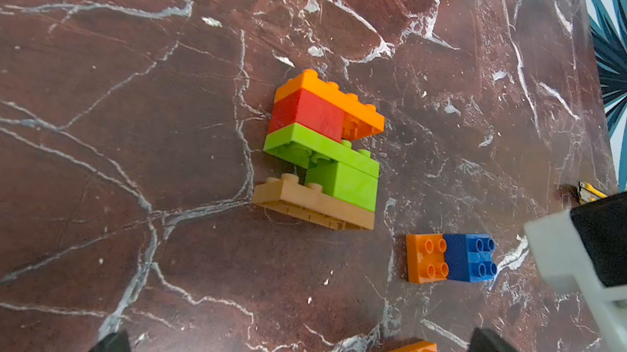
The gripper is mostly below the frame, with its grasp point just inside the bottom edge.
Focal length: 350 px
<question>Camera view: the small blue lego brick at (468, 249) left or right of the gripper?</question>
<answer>right</answer>
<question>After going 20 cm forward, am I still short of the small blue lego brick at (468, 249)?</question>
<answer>no</answer>
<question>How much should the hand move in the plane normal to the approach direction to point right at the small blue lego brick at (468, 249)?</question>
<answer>right by 12.4 cm / down by 8.9 cm</answer>
